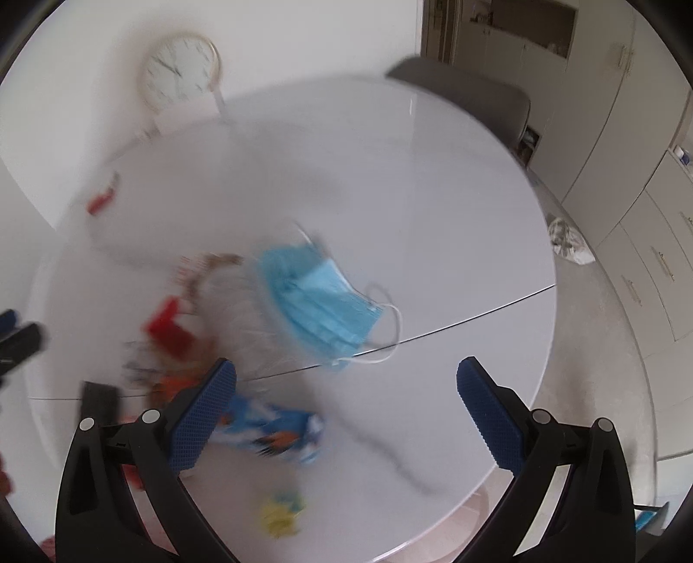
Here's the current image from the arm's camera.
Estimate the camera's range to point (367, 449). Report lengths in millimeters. 212
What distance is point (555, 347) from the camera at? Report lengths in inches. 35.6
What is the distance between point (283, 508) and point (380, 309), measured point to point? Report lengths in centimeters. 22.3
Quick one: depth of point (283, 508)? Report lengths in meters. 0.181
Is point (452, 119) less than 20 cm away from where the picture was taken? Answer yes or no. no
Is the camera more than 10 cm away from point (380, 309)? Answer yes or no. yes
